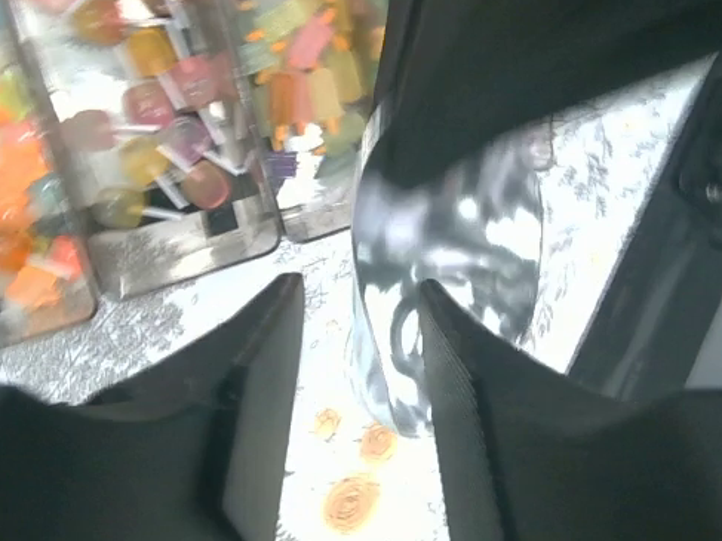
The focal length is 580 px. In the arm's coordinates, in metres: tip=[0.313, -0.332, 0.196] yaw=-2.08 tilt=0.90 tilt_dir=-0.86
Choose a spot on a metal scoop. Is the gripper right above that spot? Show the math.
Metal scoop: at (448, 242)
Where the gripper would land: (356, 287)
Gap right in the image ≈ 0.022 m
Gap up in the image ≈ 0.011 m
Image right, in the arm's axes = (cos(yaw), sin(yaw)) = (cos(-2.08), sin(-2.08)) = (-0.487, -0.873)
Image up, in the arm's axes = (-sin(yaw), cos(yaw)) = (0.873, -0.487)
Move = gap right · image right + gap up · image up = 0.022 · (-0.487, -0.873) + 0.011 · (0.873, -0.487) = (-0.001, -0.025) m
Goal = tip + move = (0.313, -0.332) + (-0.001, -0.025) = (0.312, -0.357) m
Distance to move = √((-0.001)² + (-0.025)²) = 0.025 m
Lined up (within 0.02 m)? 0.025 ≥ 0.02, so no
